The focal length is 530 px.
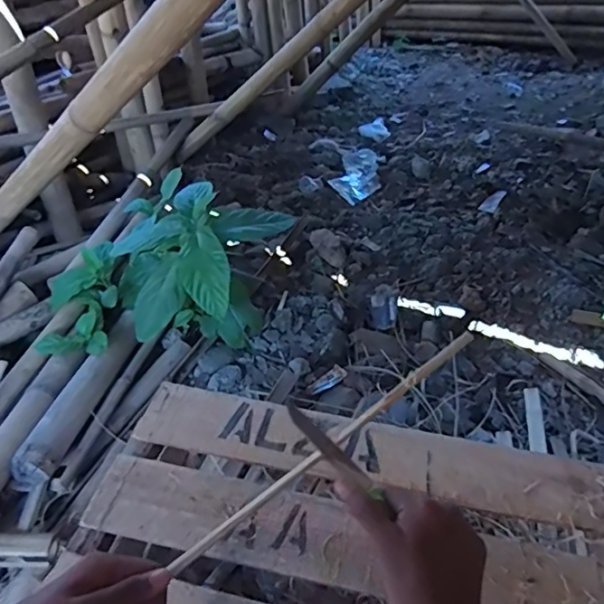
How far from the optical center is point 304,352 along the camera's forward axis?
55.41 inches

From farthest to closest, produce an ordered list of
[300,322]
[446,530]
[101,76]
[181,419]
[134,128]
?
[134,128] > [300,322] > [101,76] > [181,419] > [446,530]

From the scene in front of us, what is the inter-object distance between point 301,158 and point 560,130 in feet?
3.965

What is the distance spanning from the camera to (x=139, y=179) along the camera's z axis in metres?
1.743

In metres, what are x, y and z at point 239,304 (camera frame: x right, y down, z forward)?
(-0.155, 0.006, 1.310)

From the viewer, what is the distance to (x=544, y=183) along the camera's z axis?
6.629 ft

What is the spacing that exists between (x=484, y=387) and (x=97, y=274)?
3.170 ft

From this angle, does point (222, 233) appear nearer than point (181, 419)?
No

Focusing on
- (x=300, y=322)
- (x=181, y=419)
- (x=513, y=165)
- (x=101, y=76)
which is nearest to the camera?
(x=181, y=419)

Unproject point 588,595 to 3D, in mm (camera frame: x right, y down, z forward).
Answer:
(285, 292, 529)

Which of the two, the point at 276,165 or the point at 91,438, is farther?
the point at 276,165

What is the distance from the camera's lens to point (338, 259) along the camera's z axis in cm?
167.0

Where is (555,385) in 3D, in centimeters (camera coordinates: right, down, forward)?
(61.7, 20.3, 129.2)

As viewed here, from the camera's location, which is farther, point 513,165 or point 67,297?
point 513,165

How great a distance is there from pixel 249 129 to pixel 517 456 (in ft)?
7.394

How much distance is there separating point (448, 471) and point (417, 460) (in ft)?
0.127

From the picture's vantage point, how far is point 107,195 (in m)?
1.992

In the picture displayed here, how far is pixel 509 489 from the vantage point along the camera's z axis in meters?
0.621

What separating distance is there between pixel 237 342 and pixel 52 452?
0.460 m

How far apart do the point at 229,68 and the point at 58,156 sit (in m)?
1.614

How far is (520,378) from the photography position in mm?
1317

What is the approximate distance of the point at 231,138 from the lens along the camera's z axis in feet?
8.447

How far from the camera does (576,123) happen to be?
2536 millimetres
